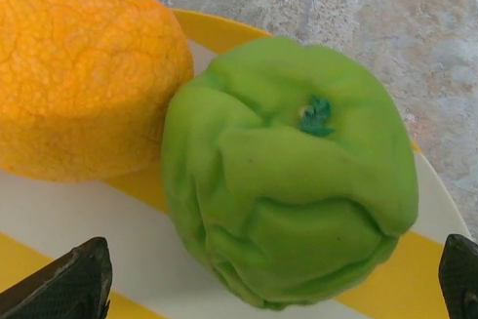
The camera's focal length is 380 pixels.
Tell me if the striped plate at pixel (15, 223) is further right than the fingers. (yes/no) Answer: no
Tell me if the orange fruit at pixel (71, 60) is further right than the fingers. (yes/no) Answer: no
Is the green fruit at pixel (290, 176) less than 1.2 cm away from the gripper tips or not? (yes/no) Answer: no
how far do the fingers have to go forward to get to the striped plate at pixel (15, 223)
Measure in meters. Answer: ~0.026 m
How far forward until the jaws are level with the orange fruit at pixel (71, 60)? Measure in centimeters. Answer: ~1.3 cm
